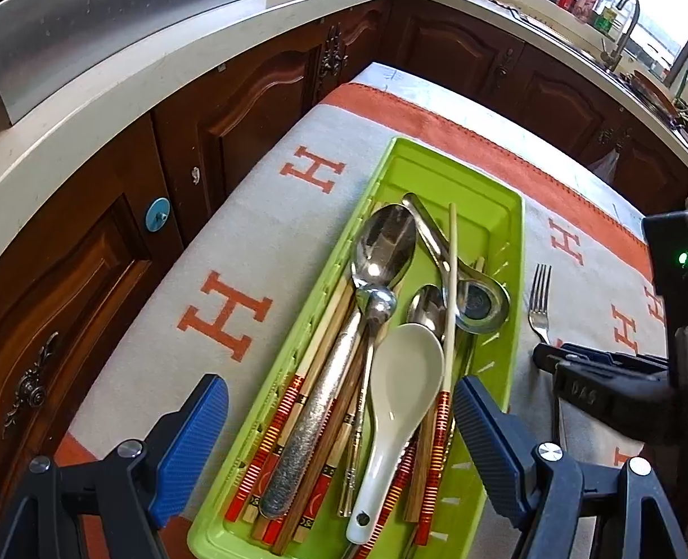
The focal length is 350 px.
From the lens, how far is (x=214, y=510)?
0.370ft

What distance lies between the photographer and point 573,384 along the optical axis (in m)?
0.153

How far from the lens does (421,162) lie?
0.266 m

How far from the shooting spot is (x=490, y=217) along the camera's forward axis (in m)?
0.275

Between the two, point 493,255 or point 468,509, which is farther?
point 493,255

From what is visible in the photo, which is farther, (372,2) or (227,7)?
(372,2)

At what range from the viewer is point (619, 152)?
2.387 ft

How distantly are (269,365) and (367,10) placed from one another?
717mm

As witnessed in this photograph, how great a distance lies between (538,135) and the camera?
32.84 inches

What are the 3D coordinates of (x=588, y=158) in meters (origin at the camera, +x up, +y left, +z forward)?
(0.367, -0.733, 0.805)

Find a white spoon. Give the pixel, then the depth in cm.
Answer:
(397, 403), 18.1 cm

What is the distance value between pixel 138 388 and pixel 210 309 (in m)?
0.066

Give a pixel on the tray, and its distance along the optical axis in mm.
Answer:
(495, 224), 275 mm

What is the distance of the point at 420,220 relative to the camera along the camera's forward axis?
24.6 centimetres

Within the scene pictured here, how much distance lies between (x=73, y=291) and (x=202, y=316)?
0.496 feet

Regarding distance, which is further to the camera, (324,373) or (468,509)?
(324,373)

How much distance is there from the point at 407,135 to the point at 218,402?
1.053 feet

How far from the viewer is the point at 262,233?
23.7 centimetres

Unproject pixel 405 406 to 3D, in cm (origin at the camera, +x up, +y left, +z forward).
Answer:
(-7.0, -3.4, 18.0)
